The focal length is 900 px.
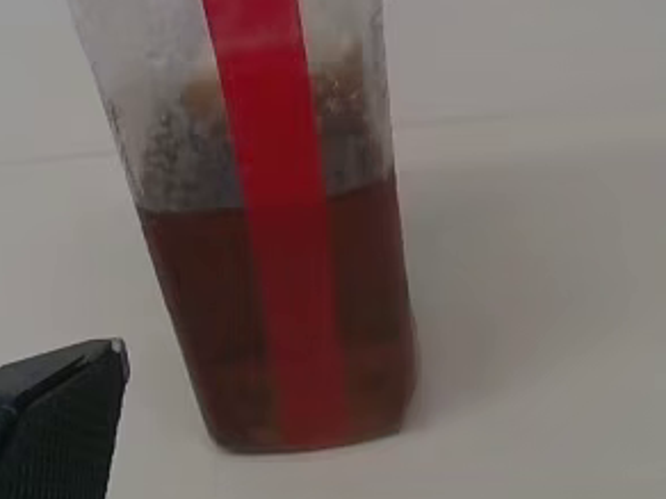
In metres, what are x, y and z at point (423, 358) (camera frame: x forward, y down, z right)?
(0.182, 0.022, 0.018)

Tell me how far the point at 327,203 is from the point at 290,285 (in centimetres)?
1.6

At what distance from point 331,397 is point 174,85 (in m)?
0.06

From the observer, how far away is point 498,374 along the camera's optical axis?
17.6cm

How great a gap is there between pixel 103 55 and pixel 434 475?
0.296 feet

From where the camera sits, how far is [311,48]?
0.14m

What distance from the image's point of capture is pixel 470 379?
0.18 meters

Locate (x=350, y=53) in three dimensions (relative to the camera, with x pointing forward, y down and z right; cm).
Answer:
(13.8, -3.0, 0.3)

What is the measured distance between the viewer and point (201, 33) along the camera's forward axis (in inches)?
5.29

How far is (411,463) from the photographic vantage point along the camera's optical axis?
0.532 ft

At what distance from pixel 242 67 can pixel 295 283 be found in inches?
1.49

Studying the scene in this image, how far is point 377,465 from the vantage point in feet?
0.54

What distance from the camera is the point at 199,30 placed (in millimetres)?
134

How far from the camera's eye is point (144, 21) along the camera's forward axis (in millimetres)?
134

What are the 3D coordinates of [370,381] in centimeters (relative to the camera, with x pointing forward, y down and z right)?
(16.5, 2.4, 0.7)

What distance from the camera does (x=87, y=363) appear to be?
0.09 m
